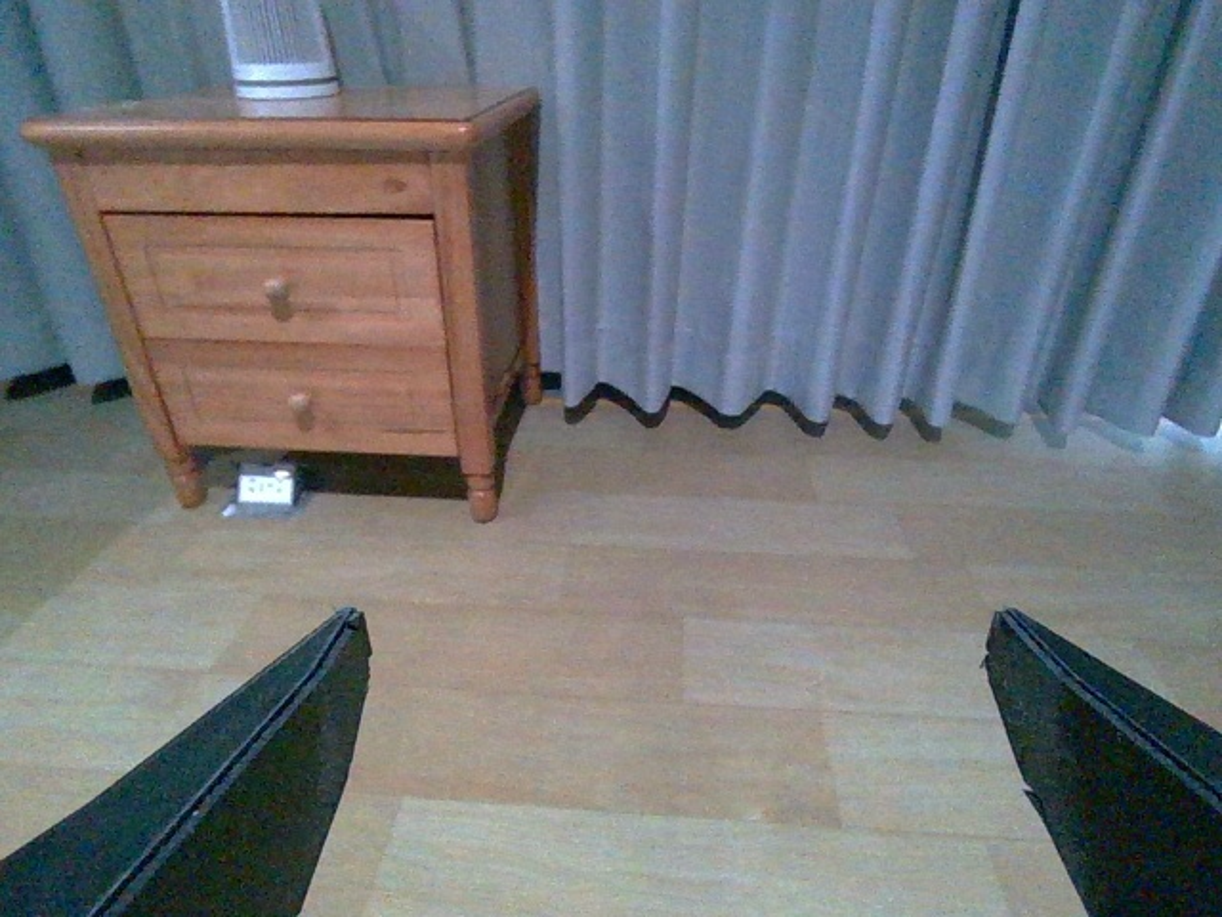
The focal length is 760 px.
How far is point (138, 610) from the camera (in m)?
0.883
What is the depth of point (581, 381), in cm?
120.7
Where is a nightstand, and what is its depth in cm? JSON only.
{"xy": [316, 262], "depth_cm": 82.7}
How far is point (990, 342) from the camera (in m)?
1.123
